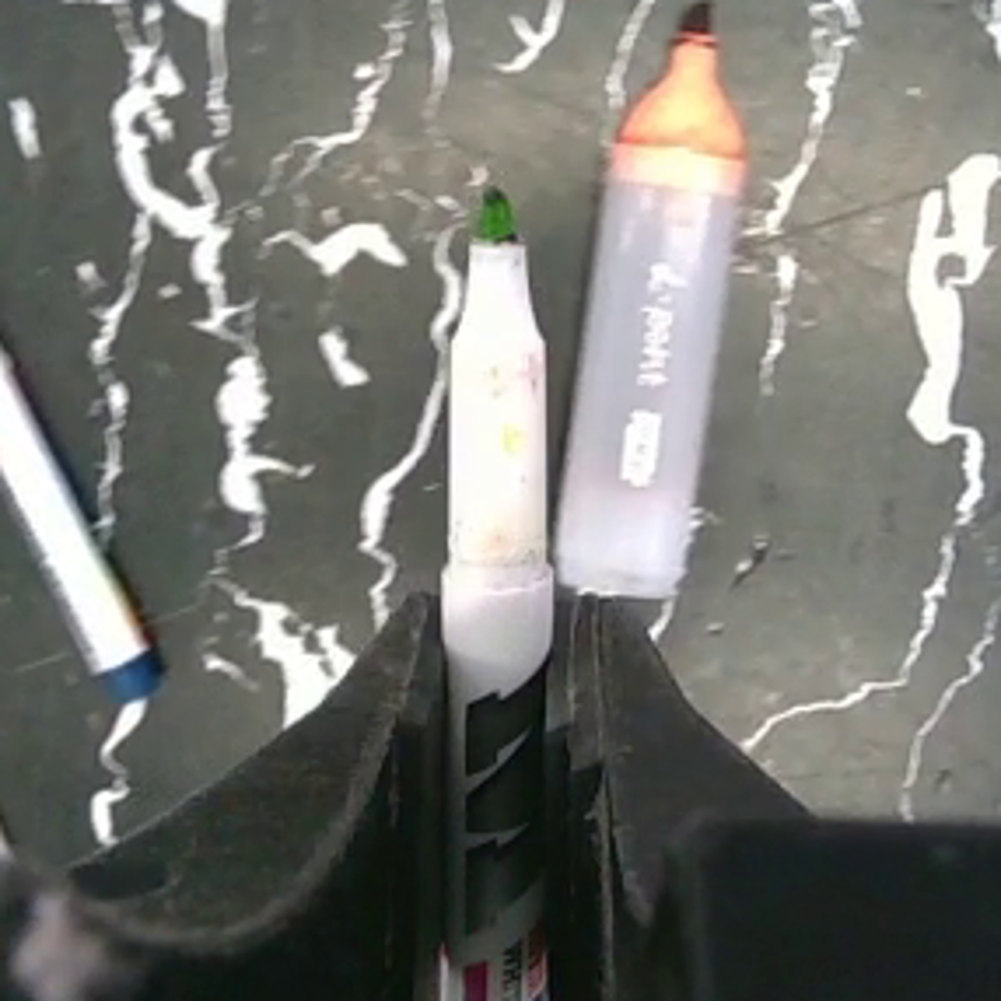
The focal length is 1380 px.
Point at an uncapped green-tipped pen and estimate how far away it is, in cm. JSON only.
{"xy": [498, 400], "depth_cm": 13.8}
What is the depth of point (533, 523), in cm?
14.1
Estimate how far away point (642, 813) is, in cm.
8.4
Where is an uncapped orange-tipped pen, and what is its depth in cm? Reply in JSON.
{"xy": [652, 330], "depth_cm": 23.8}
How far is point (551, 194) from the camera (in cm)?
24.7
